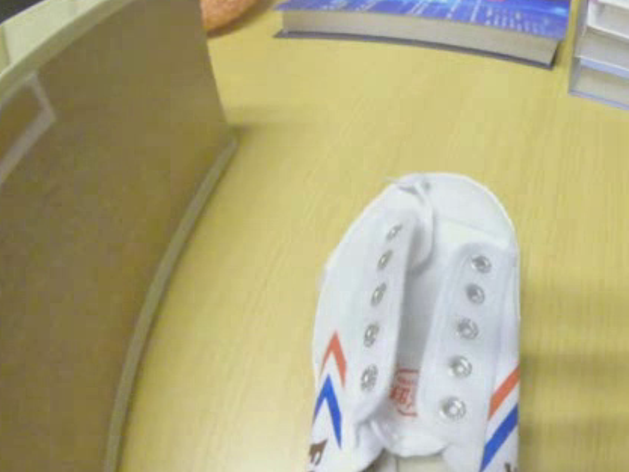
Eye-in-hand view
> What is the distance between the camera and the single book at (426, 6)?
0.390 meters
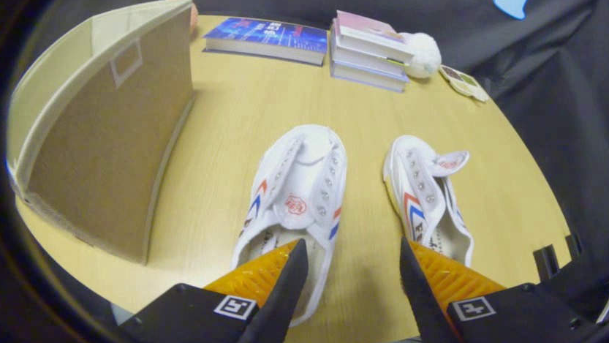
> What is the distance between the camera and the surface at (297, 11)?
0.628 meters
